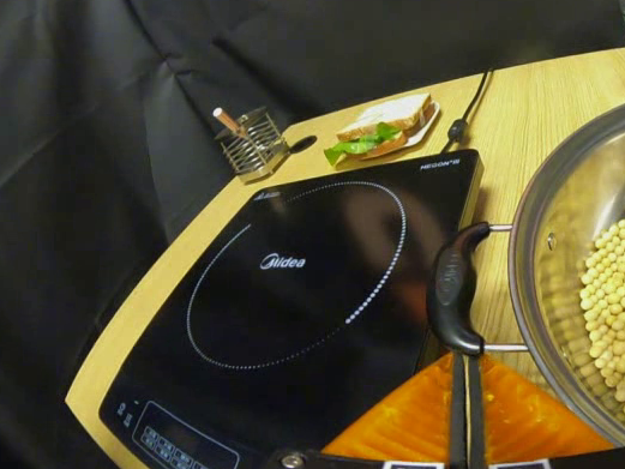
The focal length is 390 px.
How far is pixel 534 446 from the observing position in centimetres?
7.4

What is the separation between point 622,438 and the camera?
0.239ft

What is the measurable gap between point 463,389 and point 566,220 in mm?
134

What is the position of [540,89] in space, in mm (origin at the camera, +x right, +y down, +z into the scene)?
(296, -225, 418)

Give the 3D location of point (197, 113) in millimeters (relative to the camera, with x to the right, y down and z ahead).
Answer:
(-369, -378, 1071)

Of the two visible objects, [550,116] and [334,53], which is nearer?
[550,116]

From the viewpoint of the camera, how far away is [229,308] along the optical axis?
0.275 meters

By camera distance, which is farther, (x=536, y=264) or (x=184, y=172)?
(x=184, y=172)

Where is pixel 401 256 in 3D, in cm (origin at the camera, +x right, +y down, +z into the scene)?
(5.3, 1.5, 22.9)

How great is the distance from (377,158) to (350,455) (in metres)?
0.431

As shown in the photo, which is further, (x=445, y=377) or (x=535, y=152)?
(x=535, y=152)

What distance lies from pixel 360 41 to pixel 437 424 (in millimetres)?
788

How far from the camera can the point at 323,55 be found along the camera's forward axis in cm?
76.8

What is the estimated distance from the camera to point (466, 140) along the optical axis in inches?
15.99

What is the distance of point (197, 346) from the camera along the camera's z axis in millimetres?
260

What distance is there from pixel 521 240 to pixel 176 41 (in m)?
1.065

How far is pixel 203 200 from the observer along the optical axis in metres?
1.080

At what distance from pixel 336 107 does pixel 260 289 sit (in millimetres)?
703

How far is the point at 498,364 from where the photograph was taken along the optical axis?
0.118 metres

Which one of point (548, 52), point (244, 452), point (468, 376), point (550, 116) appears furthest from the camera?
point (548, 52)

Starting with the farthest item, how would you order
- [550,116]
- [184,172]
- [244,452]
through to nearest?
[184,172] → [550,116] → [244,452]

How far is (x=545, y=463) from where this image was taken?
0.194 ft

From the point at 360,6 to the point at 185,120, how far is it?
0.635m
